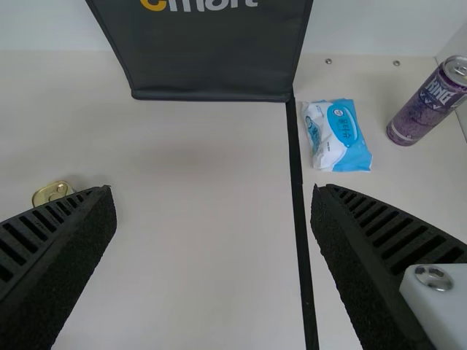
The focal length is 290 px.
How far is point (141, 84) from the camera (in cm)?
52.1
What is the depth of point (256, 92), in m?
0.530
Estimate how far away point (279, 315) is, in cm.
38.6
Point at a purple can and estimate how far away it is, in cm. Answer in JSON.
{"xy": [427, 106], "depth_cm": 41.3}
